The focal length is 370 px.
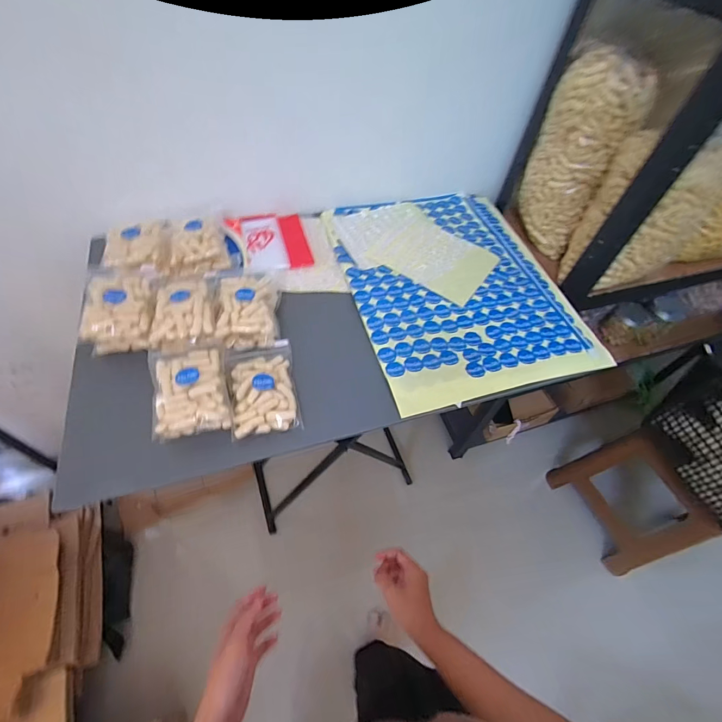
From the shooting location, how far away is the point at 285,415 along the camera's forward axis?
495mm

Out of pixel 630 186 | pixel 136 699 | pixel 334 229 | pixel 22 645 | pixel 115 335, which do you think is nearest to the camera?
pixel 115 335

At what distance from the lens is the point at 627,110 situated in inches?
24.05

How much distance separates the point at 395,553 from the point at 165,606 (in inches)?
47.82

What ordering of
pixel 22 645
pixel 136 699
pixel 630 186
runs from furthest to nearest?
pixel 136 699
pixel 22 645
pixel 630 186

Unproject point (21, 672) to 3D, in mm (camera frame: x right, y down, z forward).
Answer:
(-789, 725, 871)

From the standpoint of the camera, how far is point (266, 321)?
549 mm

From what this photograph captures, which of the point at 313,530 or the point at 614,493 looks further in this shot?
the point at 313,530

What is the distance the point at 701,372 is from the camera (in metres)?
0.819

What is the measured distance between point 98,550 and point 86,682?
0.304 m

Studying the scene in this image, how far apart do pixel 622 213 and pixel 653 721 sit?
1.812m

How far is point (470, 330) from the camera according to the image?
622 mm

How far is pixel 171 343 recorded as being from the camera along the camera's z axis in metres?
0.559

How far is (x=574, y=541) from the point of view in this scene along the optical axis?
1404 mm

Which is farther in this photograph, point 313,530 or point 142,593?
point 313,530

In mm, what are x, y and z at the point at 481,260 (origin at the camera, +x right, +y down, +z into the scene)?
(230, -191, 713)

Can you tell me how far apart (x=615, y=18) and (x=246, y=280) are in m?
0.720

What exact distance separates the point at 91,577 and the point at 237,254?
0.980m

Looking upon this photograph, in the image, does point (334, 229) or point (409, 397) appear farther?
point (334, 229)

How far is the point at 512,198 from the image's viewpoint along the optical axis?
2.808ft

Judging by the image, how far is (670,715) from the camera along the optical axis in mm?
1341

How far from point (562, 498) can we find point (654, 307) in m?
0.765

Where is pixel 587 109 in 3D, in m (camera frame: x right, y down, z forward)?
(0.373, -0.415, 0.617)
